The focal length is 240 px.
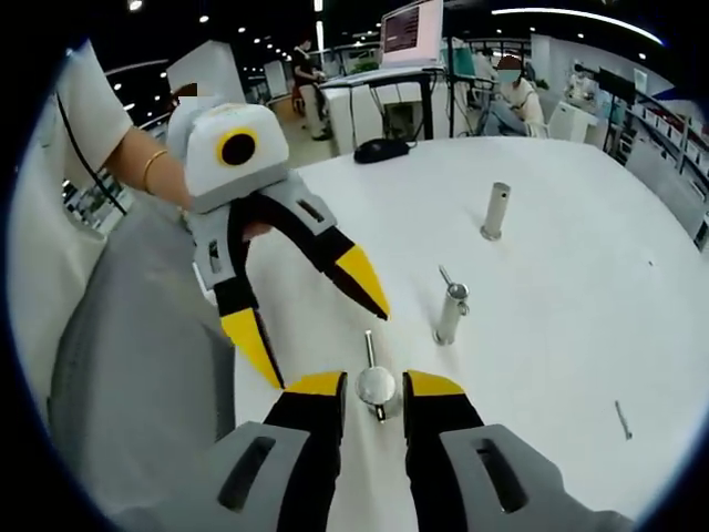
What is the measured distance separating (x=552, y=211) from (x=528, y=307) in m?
0.194

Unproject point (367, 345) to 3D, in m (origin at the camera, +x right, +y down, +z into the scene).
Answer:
(0.000, 0.060, 0.180)

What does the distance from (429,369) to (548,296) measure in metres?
0.141

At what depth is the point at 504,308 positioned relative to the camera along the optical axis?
0.598 feet

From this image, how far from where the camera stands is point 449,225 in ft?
0.863

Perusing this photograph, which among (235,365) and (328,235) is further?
(235,365)

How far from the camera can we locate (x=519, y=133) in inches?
56.13

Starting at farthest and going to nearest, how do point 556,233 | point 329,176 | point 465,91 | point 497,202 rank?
point 465,91
point 329,176
point 556,233
point 497,202

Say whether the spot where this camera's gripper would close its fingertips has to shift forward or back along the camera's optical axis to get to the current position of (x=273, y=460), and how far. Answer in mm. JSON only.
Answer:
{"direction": "back", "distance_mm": 82}

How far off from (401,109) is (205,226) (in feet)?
8.204

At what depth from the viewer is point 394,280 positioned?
0.222 m

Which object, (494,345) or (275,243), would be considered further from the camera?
(275,243)

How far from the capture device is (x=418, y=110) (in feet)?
6.053

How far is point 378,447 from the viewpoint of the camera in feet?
0.418

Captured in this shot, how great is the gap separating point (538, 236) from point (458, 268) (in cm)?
12.9

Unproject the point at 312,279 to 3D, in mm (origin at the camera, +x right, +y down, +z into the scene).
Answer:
(-56, 10, 237)

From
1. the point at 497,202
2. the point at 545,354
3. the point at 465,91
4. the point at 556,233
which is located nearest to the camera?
the point at 545,354

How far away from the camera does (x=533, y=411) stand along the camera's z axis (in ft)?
0.389

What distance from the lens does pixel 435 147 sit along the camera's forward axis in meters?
0.433

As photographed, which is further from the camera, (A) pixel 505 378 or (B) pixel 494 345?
(B) pixel 494 345

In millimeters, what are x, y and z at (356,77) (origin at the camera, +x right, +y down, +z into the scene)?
(-28, -490, 447)

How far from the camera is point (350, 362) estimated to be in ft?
0.570

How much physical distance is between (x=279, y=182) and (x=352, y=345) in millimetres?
141

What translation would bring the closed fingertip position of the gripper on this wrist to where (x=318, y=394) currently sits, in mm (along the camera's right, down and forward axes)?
(-24, -12, -41)

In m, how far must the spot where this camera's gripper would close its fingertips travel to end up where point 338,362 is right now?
0.058

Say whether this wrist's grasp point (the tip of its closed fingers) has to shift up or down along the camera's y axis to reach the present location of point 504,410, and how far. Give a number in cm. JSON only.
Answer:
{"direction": "down", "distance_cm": 4.1}

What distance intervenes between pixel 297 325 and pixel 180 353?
12.9 centimetres
